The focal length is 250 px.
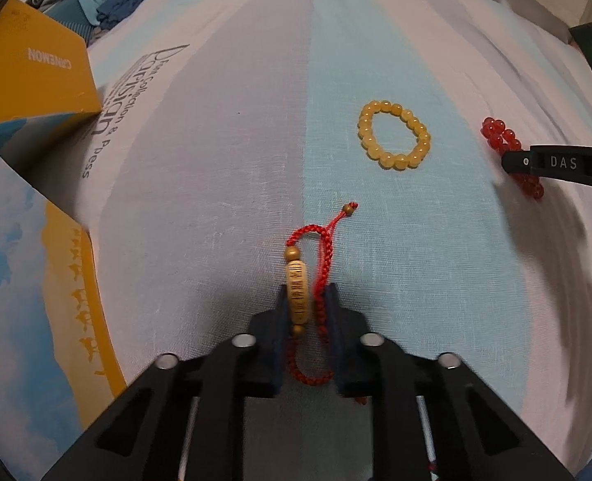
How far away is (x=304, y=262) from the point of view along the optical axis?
130mm

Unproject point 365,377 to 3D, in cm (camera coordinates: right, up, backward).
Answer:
(2.1, -4.2, -6.7)

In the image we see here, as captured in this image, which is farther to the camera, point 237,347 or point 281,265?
point 281,265

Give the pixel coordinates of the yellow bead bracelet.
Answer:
(393, 134)

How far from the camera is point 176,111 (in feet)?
0.618

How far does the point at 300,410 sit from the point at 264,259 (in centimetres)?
8.1

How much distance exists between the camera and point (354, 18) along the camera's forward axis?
0.889 feet

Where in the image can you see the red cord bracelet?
(309, 275)

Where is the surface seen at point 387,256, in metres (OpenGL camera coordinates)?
(0.049, -0.009, -0.130)

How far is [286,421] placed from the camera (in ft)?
0.330

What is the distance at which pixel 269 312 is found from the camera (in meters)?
0.099

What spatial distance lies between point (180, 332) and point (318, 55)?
277mm

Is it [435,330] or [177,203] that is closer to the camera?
[435,330]

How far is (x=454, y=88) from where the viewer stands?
0.639ft

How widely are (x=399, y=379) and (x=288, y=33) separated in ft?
1.191

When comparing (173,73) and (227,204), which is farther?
(173,73)

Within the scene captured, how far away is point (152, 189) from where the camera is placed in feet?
0.506

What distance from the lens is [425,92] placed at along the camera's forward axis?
0.618 feet

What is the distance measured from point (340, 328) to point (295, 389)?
4.6 cm
